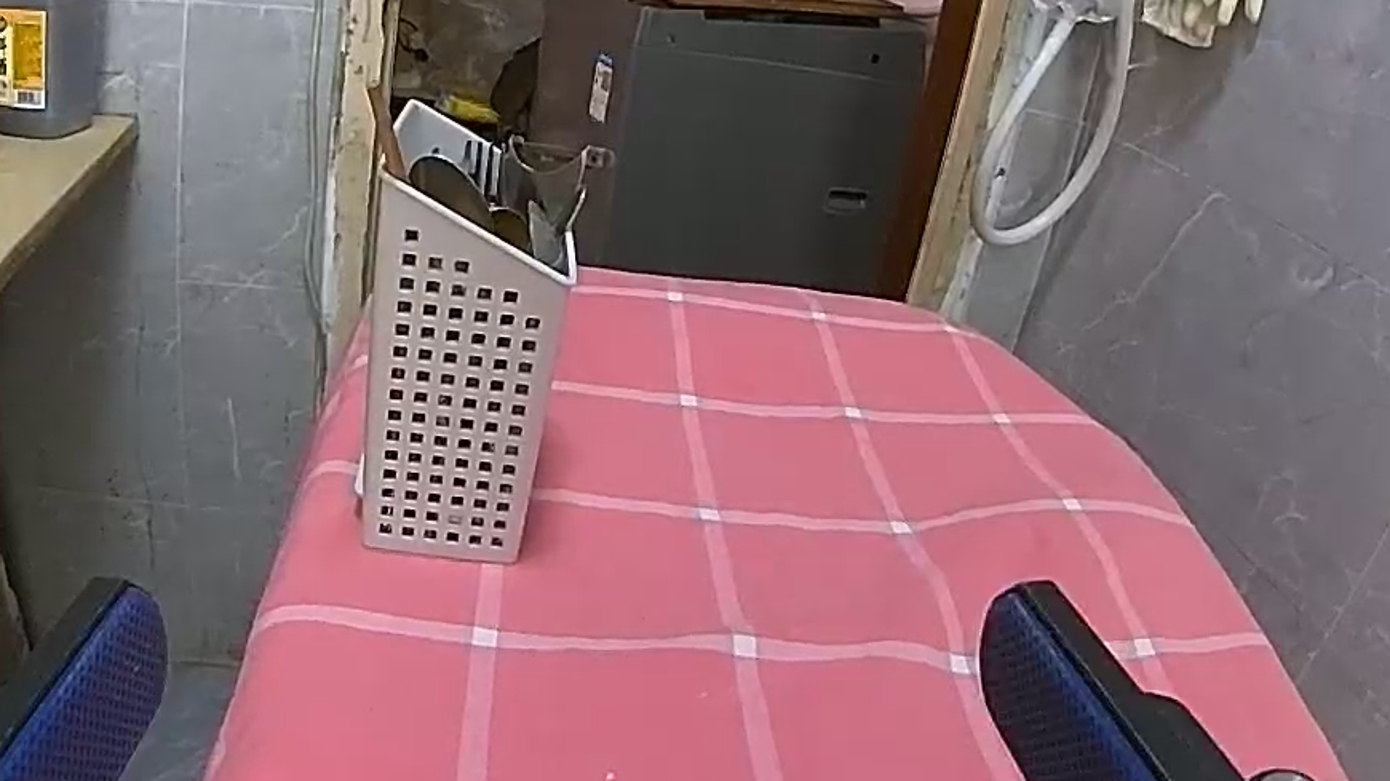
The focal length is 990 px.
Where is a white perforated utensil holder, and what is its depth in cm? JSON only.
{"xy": [459, 398], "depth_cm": 38.4}
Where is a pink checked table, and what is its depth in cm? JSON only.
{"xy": [751, 730], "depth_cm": 33.6}
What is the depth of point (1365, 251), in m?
0.66
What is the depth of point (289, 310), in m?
1.04
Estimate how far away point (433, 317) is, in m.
0.37
